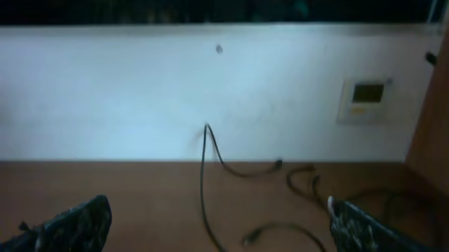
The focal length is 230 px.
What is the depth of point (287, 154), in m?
0.710
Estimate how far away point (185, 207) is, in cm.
52.4
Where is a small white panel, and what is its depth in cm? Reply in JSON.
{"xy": [365, 98], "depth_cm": 62.6}
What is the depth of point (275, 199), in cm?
54.8
